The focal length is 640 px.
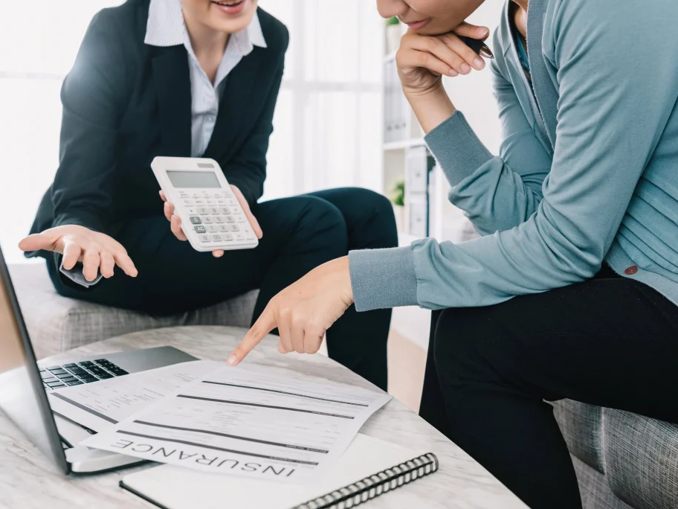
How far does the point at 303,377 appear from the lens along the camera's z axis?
27.8 inches

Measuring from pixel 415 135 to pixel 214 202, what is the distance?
186cm

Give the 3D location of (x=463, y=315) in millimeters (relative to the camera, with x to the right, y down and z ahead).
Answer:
(116, 56, 592)

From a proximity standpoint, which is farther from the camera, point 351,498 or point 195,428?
point 195,428

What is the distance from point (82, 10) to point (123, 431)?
268cm

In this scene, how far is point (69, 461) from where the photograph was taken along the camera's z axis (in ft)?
1.50

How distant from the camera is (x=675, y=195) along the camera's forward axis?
559mm

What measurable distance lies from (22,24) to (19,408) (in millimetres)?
2654

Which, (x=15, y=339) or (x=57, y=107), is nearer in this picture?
(x=15, y=339)

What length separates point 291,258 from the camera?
1050mm

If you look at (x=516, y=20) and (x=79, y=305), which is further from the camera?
(x=79, y=305)

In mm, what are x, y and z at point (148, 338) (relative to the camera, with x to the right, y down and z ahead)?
(-276, 121, 913)

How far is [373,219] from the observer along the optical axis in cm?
114

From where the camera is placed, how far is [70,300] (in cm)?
107

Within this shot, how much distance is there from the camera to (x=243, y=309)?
47.0 inches

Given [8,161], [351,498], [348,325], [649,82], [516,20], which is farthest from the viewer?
[8,161]

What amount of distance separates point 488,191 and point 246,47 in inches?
25.4

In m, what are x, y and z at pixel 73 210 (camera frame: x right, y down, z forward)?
(-0.42, -0.07, 1.00)

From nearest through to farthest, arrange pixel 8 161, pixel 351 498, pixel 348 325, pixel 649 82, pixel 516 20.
pixel 351 498 < pixel 649 82 < pixel 516 20 < pixel 348 325 < pixel 8 161

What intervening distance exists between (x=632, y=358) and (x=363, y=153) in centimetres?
274

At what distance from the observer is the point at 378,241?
3.74ft

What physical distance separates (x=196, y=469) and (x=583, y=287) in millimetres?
356

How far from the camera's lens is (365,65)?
10.3 feet
